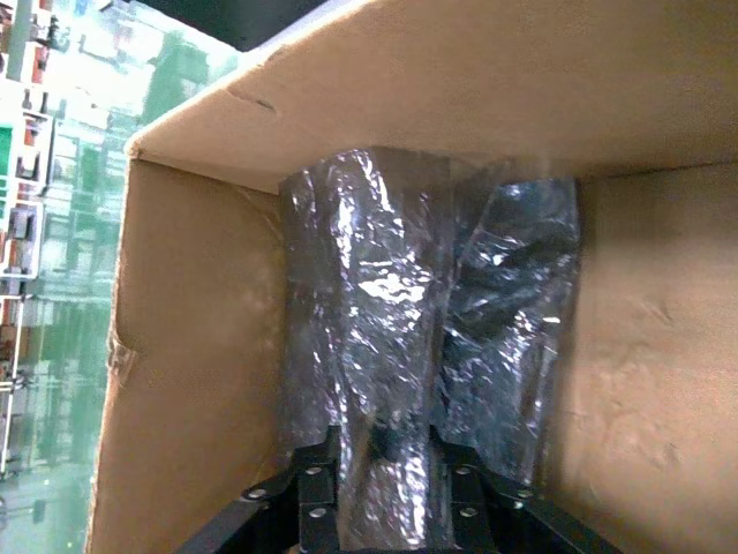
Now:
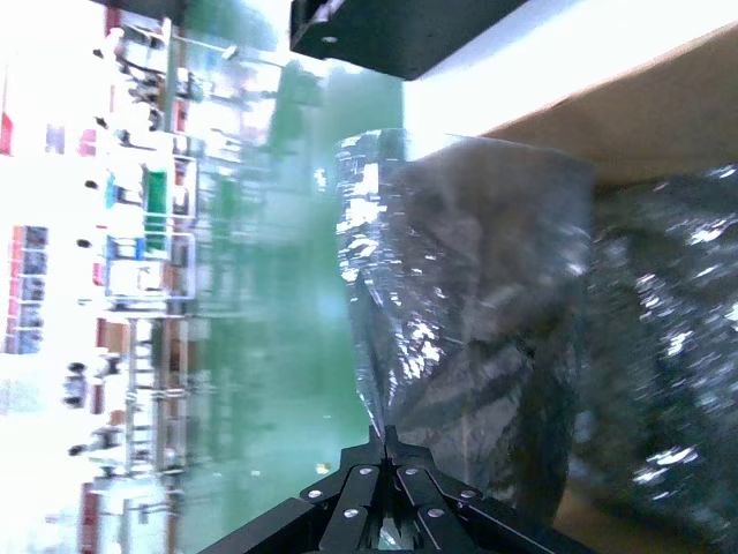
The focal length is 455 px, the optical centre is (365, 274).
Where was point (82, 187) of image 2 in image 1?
out of view
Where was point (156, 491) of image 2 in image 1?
out of view
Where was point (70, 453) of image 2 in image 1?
out of view
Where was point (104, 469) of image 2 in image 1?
out of view
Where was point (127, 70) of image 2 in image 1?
out of view
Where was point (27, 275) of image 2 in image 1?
out of view
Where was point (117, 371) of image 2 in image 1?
out of view
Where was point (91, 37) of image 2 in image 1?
out of view
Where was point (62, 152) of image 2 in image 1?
out of view
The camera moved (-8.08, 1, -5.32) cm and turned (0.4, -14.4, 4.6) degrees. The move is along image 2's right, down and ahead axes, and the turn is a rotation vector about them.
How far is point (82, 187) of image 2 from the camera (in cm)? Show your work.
Same point in image 1: out of view, so can't triangulate
Depth ≈ 644.5 cm
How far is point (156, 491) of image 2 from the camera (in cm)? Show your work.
Same point in image 1: out of view, so can't triangulate
Depth ≈ 592.1 cm
